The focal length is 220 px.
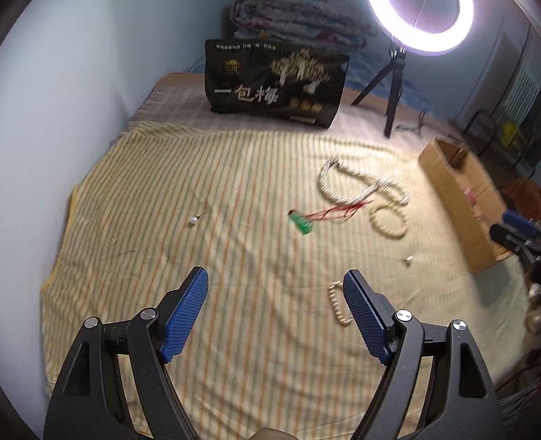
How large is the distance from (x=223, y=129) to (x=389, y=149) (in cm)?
30.3

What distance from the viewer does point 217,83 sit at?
308 mm

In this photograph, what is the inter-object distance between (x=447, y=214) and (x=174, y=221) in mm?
427

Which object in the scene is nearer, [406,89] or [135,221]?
[135,221]

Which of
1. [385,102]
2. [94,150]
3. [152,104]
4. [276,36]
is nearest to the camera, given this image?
[94,150]

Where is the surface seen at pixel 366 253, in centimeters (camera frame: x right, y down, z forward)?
(11.5, 4.0, 23.9)

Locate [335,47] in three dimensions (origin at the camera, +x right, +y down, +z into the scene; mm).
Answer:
(338, -895, 811)

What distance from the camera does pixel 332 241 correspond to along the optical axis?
24.4 centimetres

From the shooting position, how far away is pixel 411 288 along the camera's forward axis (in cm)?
21.7

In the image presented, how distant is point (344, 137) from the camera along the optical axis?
1.179 feet

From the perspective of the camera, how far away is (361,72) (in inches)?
26.81

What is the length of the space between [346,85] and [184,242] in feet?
2.132

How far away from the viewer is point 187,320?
0.273 ft

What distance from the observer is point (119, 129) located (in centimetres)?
31.6

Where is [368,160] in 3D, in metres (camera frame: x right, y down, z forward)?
(0.166, -0.100, 0.327)

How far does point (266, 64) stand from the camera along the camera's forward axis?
0.280 m

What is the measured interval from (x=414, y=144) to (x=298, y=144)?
301 millimetres

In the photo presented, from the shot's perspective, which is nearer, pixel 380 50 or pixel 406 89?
pixel 406 89

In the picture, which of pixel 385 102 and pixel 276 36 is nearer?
pixel 385 102

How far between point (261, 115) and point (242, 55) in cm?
11.8

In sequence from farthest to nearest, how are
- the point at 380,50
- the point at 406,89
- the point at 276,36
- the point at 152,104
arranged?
the point at 380,50 > the point at 276,36 > the point at 406,89 > the point at 152,104

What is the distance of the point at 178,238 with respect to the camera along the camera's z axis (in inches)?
8.82

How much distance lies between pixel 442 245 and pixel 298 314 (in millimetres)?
251
